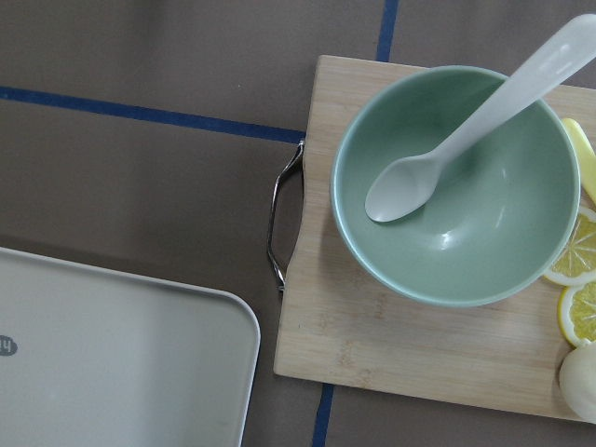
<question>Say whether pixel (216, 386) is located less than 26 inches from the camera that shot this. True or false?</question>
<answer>True.</answer>
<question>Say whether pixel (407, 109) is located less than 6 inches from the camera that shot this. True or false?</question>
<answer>False.</answer>
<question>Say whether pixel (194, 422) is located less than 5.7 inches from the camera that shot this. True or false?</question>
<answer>False.</answer>
